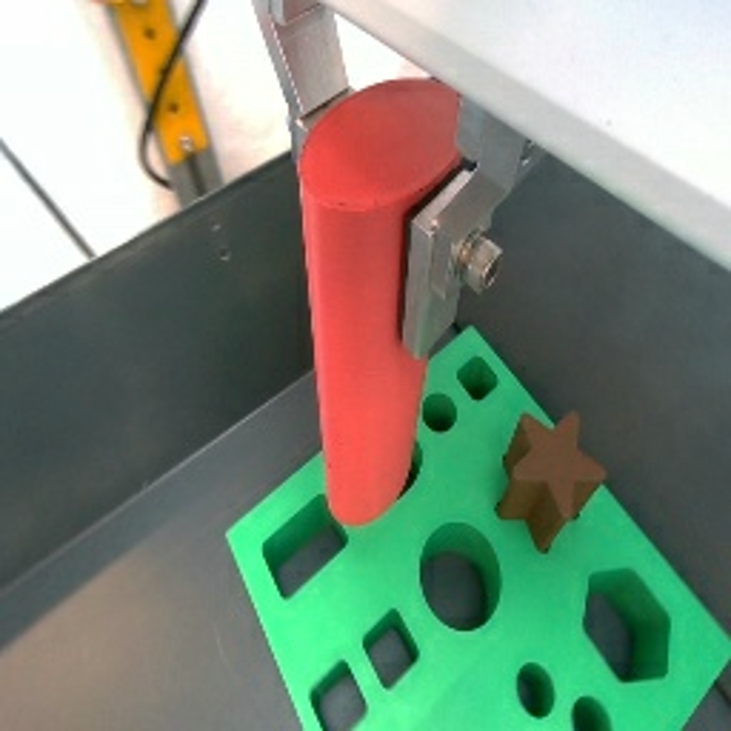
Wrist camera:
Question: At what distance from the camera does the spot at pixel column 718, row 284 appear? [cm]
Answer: 29.3 cm

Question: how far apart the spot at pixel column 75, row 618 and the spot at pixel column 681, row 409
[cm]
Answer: 45.7 cm

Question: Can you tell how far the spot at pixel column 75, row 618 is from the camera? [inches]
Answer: 13.2 in

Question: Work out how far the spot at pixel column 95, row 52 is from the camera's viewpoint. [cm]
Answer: 31.6 cm

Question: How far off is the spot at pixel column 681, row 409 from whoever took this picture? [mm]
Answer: 307 mm

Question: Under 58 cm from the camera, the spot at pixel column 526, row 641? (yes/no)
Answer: Yes

